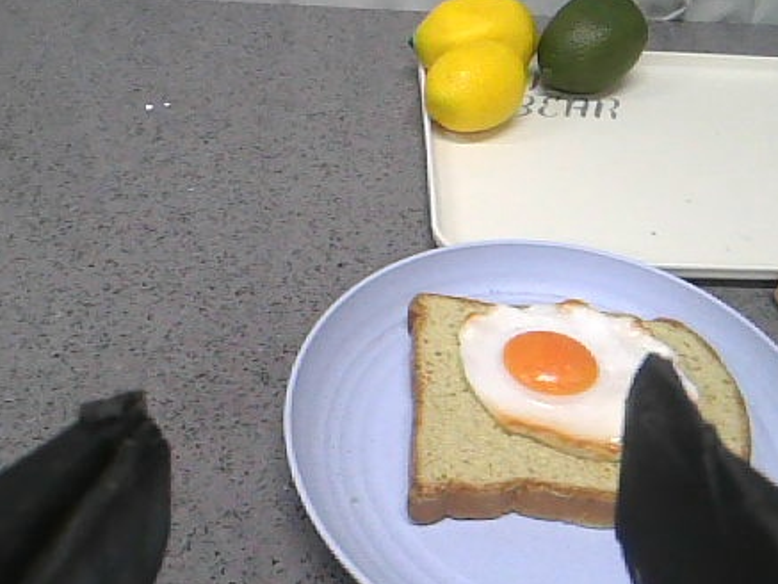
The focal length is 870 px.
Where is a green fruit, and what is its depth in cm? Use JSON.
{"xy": [593, 40], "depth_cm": 59.3}
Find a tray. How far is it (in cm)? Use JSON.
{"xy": [723, 168], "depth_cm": 56.4}
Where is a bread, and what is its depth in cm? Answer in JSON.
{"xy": [474, 470], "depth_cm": 34.1}
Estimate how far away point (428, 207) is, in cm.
51.5
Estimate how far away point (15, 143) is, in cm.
53.9
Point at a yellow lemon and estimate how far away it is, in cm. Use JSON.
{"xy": [470, 16], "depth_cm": 59.0}
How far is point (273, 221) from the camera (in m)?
0.495
